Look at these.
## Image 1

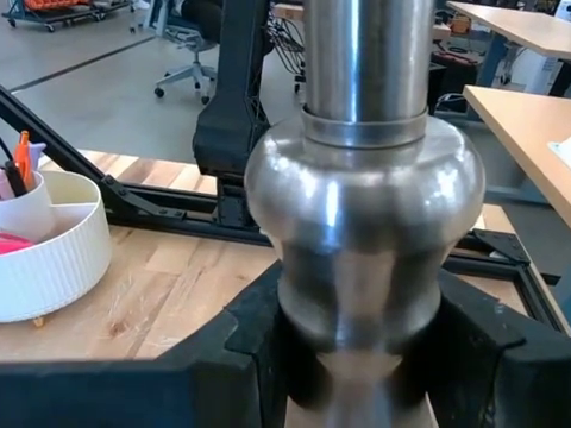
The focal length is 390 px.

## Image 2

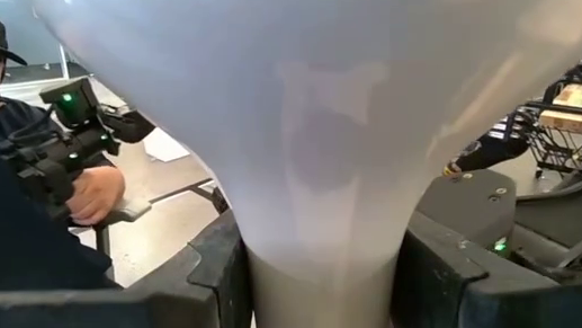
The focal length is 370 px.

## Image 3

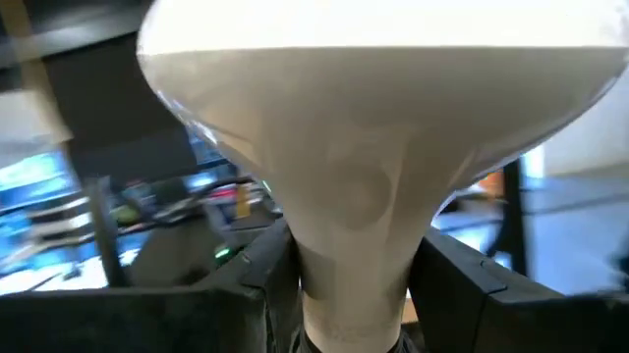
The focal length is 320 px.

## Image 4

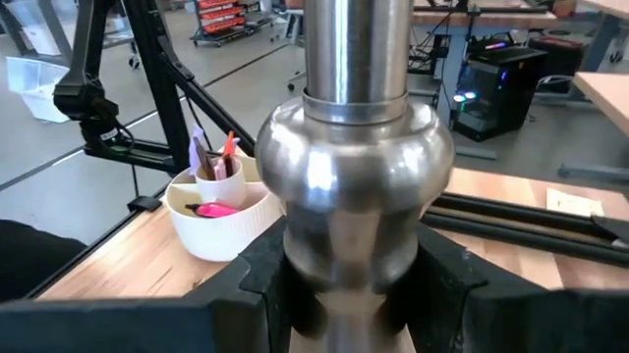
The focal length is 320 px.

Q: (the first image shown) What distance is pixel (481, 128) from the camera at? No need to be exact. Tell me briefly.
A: Close to 9ft.
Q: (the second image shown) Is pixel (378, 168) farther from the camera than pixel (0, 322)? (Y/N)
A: Y
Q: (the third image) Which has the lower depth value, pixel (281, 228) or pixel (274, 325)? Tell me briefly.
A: Should be pixel (274, 325).
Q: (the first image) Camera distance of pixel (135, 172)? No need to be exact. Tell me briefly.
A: That's 2ft.
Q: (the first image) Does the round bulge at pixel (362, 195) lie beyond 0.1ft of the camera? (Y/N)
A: Y
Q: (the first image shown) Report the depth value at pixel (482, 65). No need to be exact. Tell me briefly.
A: 9ft.
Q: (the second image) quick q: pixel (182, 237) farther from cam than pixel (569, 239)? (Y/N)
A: Y
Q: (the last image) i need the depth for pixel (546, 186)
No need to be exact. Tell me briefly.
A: Somewhere near 2ft.
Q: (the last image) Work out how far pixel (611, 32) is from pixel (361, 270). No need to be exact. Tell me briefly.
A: approx 11ft
